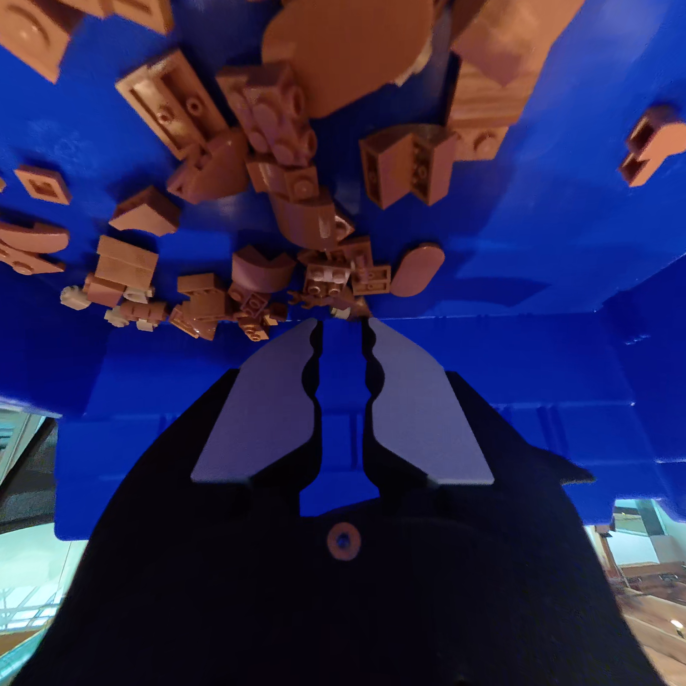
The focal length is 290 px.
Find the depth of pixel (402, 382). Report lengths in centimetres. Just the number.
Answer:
9.0
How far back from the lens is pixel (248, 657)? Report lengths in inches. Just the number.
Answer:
1.5
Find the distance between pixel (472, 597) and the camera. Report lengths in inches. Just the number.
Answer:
1.7
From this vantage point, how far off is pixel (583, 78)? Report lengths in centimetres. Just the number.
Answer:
6.2
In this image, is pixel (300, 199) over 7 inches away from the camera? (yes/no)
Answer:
no
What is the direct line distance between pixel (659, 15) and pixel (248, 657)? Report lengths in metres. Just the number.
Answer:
0.126
